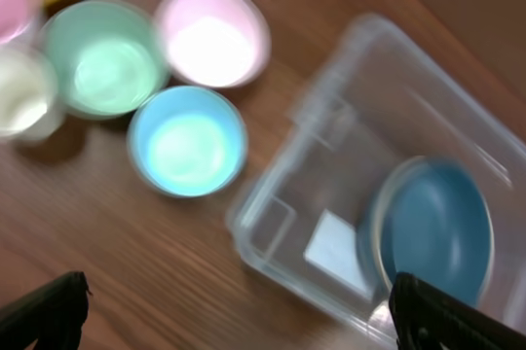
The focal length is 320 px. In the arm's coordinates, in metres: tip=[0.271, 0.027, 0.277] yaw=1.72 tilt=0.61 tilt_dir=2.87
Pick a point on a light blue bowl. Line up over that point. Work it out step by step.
Light blue bowl: at (187, 135)
Where the gripper would land: (173, 226)
Error right in the image ≈ 0.014 m
Error up in the image ≈ 0.108 m
Image right, in the arm's axes = (cos(yaw), sin(yaw)) = (cos(1.72), sin(1.72)) = (-0.149, 0.989)
Image up, in the arm's axes = (-sin(yaw), cos(yaw)) = (-0.989, -0.149)
Move = error right × image right + error up × image up = 0.014 × (-0.149, 0.989) + 0.108 × (-0.989, -0.149) = (-0.109, -0.002) m
Target = tip + move = (0.271, 0.027) + (-0.109, -0.002) = (0.162, 0.025) m
Length of the move = √((-0.109)² + (-0.002)²) = 0.109 m
Lined up before moving (within 0.02 m)? 0.109 ≥ 0.02, so no
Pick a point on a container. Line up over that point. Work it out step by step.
Container: at (387, 112)
Where the gripper would land: (173, 226)
Error right in the image ≈ 0.271 m
Error up in the image ≈ 0.149 m
Image right, in the arm's axes = (cos(yaw), sin(yaw)) = (cos(1.72), sin(1.72)) = (-0.149, 0.989)
Image up, in the arm's axes = (-sin(yaw), cos(yaw)) = (-0.989, -0.149)
Move = error right × image right + error up × image up = 0.271 × (-0.149, 0.989) + 0.149 × (-0.989, -0.149) = (-0.188, 0.246) m
Target = tip + move = (0.271, 0.027) + (-0.188, 0.246) = (0.083, 0.273) m
Length of the move = √((-0.188)² + 0.246²) = 0.310 m
Lined up before moving (within 0.02 m)? 0.310 ≥ 0.02, so no
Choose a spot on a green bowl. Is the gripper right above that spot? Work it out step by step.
Green bowl: at (100, 45)
Where the gripper would land: (173, 226)
Error right in the image ≈ -0.088 m
Error up in the image ≈ 0.208 m
Image right, in the arm's axes = (cos(yaw), sin(yaw)) = (cos(1.72), sin(1.72)) = (-0.149, 0.989)
Image up, in the arm's axes = (-sin(yaw), cos(yaw)) = (-0.989, -0.149)
Move = error right × image right + error up × image up = -0.088 × (-0.149, 0.989) + 0.208 × (-0.989, -0.149) = (-0.193, -0.118) m
Target = tip + move = (0.271, 0.027) + (-0.193, -0.118) = (0.078, -0.091) m
Length of the move = √((-0.193)² + (-0.118)²) = 0.226 m
Lined up (within 0.02 m)? 0.226 ≥ 0.02, so no
